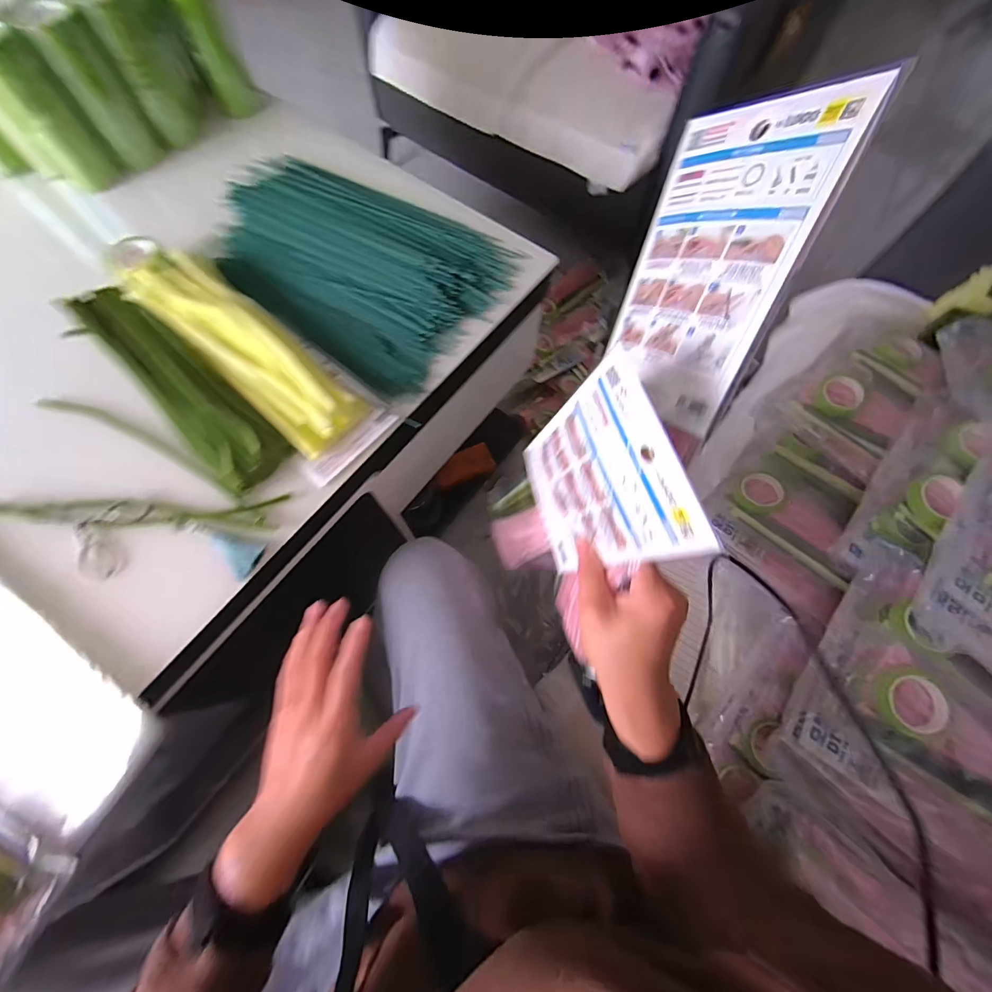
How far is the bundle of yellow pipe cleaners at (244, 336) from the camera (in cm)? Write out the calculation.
Endpoints: (130, 245), (346, 437)
Physical span ≈ 31.6 cm
Span in pixels = √((346 - 130)² + (437 - 245)²) = 289 px
Focal length ≈ 430 px
Depth = focal length · physical span / span in pixels = 430 · 31.6 / 289 = 47.0 cm
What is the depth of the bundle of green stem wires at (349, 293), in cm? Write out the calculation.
Endpoints: (230, 182), (446, 343)
Physical span ≈ 33.7 cm
Span in pixels = √((446 - 230)² + (343 - 182)²) = 269 px
Depth = focal length · physical span / span in pixels = 430 · 33.7 / 269 = 53.9 cm
